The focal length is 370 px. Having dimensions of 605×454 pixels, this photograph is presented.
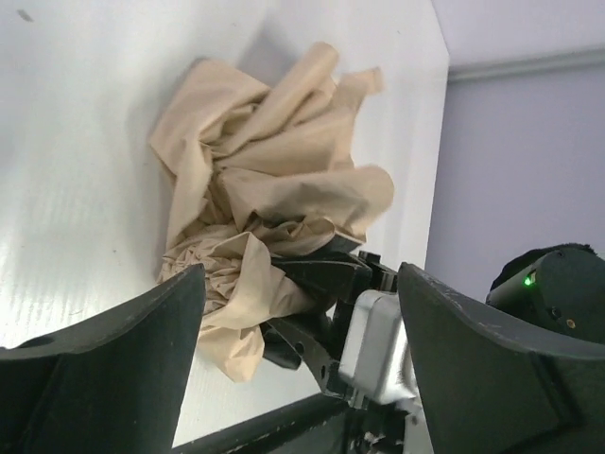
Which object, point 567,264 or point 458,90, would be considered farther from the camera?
point 458,90

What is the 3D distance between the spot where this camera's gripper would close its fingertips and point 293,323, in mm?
89

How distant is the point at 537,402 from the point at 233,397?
0.948 ft

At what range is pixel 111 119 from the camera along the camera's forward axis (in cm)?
20.5

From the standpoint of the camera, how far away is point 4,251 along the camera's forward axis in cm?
16.7

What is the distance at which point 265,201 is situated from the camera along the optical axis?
0.24 m

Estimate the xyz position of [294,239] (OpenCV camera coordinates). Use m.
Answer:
(-0.007, 0.009, 0.244)

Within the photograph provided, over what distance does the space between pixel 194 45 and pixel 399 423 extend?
0.54 metres

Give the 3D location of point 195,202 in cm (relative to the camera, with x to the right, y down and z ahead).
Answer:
(-6.8, -1.4, 23.0)

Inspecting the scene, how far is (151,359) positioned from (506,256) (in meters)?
0.85

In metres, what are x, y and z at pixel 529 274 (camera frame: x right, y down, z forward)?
(0.110, 0.024, 0.176)

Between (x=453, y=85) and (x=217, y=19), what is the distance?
0.83 meters

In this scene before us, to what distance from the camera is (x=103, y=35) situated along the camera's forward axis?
7.76 inches

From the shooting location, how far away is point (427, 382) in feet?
0.37

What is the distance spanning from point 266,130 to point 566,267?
0.640ft

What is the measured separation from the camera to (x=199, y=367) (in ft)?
0.89

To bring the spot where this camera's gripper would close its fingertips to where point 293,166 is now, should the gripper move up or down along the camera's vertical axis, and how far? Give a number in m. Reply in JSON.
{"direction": "up", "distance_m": 0.060}

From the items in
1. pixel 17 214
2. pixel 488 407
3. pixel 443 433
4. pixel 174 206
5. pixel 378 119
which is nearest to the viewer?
pixel 488 407

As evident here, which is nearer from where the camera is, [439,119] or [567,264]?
[567,264]

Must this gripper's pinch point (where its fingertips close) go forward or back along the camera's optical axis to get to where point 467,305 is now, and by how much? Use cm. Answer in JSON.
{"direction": "back", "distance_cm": 5.2}

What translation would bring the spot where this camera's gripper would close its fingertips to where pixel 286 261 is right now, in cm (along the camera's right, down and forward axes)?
(-0.9, 0.6, 8.9)

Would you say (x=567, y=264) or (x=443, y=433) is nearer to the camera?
(x=443, y=433)

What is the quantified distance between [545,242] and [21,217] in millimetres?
880

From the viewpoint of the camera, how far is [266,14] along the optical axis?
11.95 inches

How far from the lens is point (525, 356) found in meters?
0.06

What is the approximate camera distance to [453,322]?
9.4 centimetres

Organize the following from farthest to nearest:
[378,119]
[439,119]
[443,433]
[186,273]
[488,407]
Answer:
[439,119] → [378,119] → [186,273] → [443,433] → [488,407]
